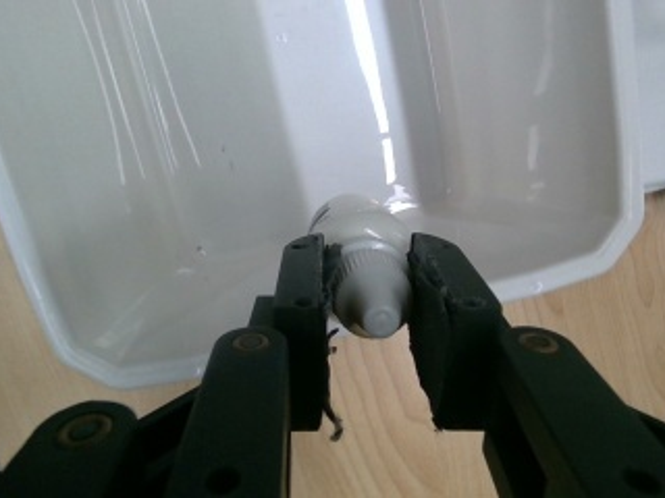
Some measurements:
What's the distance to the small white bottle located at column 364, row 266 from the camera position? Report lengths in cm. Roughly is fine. 10 cm.
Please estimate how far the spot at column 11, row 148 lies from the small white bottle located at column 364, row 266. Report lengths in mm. 99 mm.
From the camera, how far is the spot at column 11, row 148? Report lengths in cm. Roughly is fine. 12 cm.
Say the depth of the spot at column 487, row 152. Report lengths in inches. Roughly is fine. 9 in.
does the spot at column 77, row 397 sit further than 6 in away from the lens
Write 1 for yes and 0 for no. 1
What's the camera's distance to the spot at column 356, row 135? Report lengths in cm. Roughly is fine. 24 cm.
